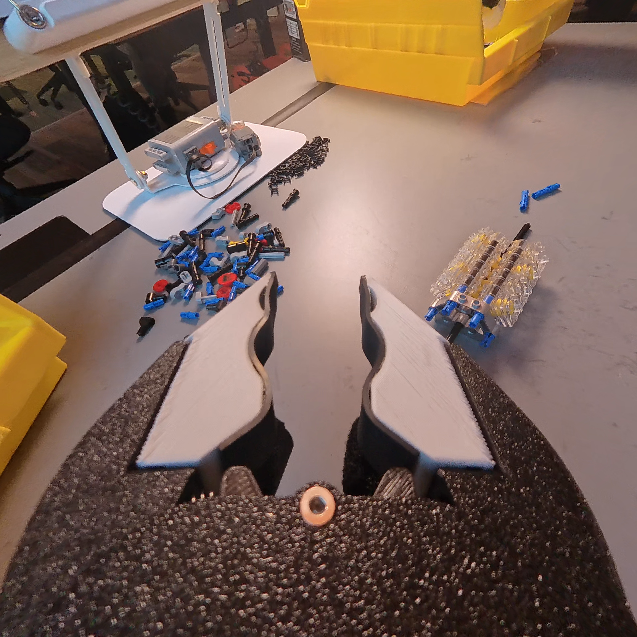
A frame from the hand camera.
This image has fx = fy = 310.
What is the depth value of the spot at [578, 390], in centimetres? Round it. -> 17 cm
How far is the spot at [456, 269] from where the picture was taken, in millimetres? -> 196 mm
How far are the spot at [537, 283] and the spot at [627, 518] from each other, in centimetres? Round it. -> 13 cm
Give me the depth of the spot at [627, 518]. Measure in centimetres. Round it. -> 13 cm
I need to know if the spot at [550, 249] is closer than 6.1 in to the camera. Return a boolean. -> False
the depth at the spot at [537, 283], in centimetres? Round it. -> 21 cm
